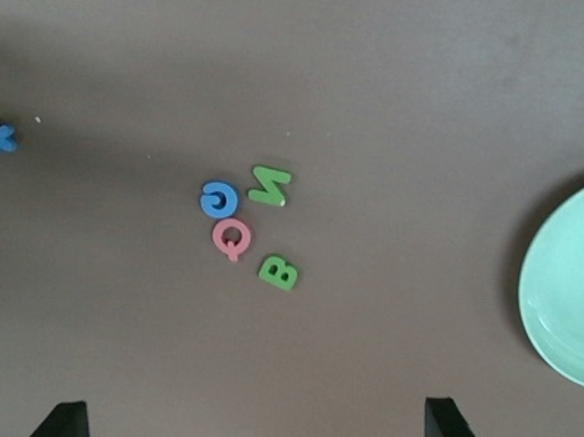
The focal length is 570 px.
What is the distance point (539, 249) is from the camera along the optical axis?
0.47m

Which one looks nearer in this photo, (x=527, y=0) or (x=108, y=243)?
(x=527, y=0)

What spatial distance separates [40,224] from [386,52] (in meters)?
0.34

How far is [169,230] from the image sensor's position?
1.646 feet

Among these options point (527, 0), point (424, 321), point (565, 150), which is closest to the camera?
point (527, 0)

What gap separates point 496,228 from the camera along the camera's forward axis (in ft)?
1.57

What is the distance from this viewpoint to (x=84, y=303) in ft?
1.73

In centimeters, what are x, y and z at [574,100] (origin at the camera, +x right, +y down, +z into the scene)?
(22.5, -9.4, 44.7)

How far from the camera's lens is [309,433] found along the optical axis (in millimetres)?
547

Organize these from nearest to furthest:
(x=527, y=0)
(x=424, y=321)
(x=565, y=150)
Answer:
(x=527, y=0), (x=565, y=150), (x=424, y=321)

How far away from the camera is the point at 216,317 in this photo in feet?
1.71

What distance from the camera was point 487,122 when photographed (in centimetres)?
45.6

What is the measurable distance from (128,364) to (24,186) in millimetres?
189

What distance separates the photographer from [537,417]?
524mm

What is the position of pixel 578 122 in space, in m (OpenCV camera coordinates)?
(0.230, -0.077, 0.451)

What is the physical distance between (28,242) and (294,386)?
277 millimetres

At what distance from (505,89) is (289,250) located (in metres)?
0.22

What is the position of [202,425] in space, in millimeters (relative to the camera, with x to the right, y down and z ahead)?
(-86, 200, 554)

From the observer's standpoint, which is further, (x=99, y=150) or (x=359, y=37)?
(x=99, y=150)

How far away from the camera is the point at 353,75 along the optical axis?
453mm

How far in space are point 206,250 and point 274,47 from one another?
0.18 m

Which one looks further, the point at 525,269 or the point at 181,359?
the point at 181,359

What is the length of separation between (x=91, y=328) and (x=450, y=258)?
333 millimetres
